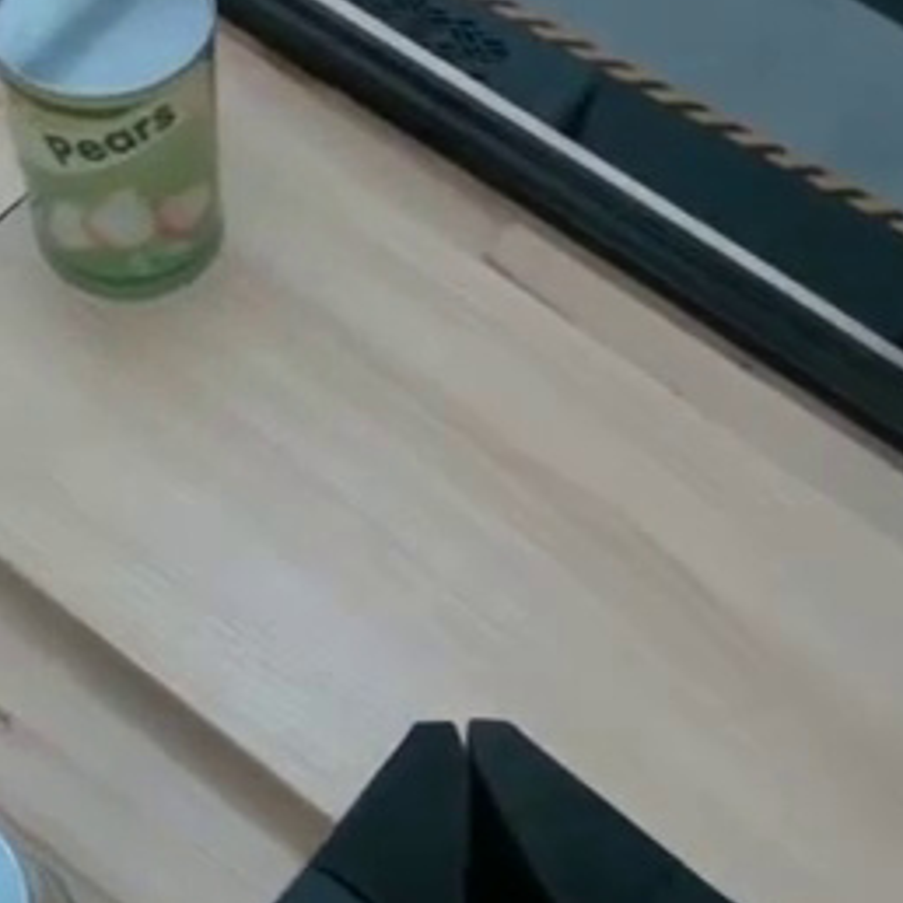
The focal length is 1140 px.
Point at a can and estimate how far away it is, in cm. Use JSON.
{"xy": [96, 12], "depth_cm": 33.4}
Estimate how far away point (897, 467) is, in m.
0.458
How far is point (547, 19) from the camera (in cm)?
168.1
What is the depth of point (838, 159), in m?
1.618
